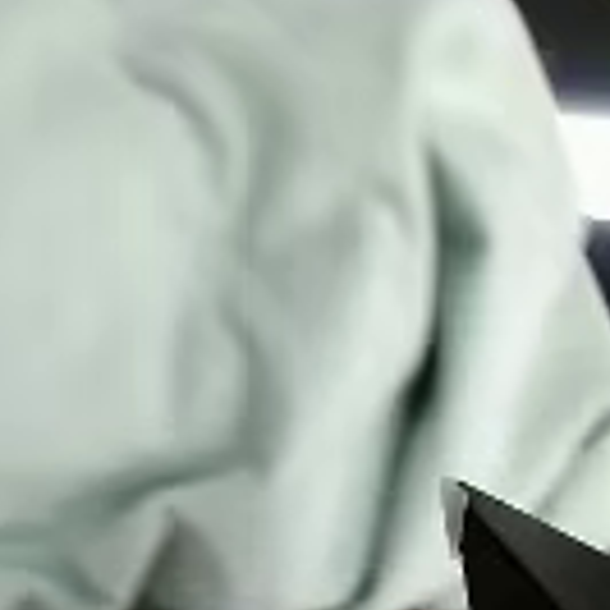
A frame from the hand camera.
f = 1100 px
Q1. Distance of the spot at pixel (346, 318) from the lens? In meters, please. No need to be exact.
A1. 0.21 meters.

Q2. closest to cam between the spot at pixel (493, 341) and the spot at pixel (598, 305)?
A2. The spot at pixel (493, 341).

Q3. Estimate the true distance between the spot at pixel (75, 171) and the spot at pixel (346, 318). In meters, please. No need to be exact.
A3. 0.06 meters.

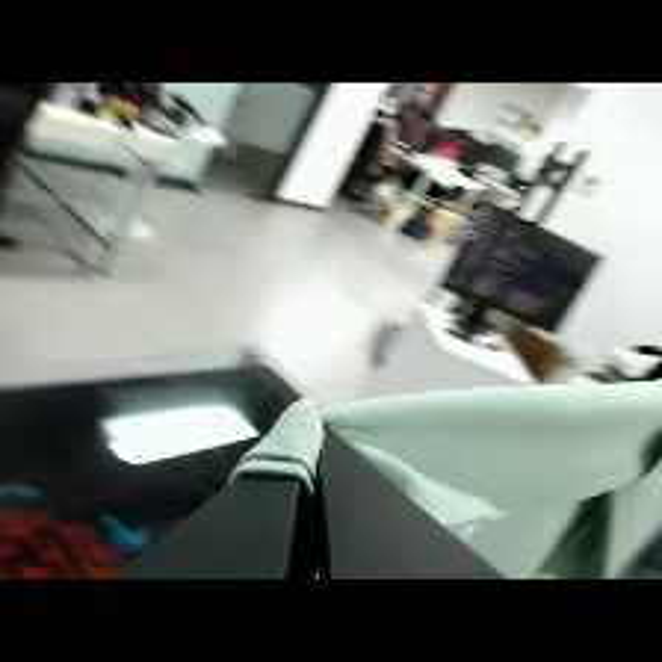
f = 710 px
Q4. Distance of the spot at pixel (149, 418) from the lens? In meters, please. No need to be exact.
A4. 1.19 meters.

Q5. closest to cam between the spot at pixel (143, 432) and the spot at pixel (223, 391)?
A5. The spot at pixel (143, 432).

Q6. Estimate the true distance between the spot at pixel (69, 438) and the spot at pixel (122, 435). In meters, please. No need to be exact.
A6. 0.09 meters.

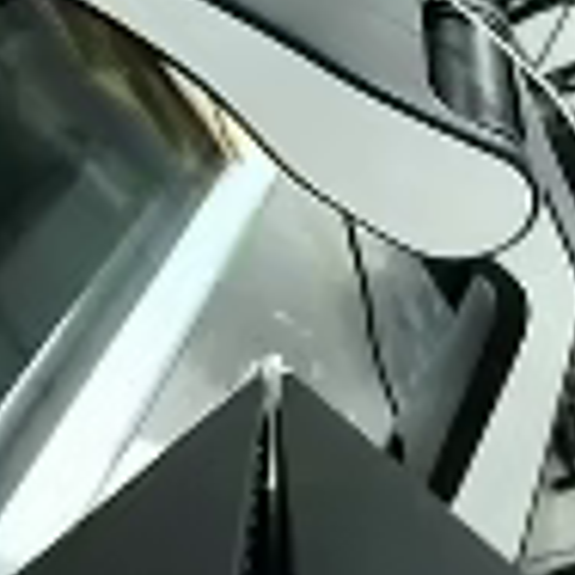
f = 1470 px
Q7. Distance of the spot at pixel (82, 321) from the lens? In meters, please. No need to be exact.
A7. 0.77 meters.

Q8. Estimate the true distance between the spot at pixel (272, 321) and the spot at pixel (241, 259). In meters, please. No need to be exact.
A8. 0.04 meters.

